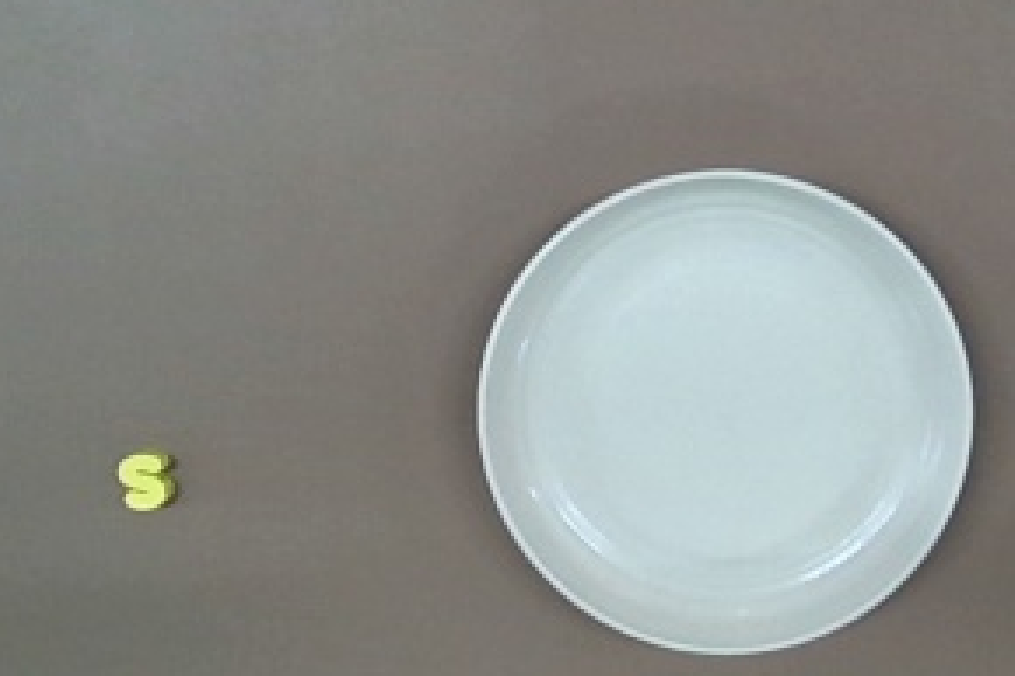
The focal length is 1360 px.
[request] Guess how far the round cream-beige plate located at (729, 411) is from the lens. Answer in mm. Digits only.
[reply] 561
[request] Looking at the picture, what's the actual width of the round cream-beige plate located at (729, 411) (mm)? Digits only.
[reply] 199
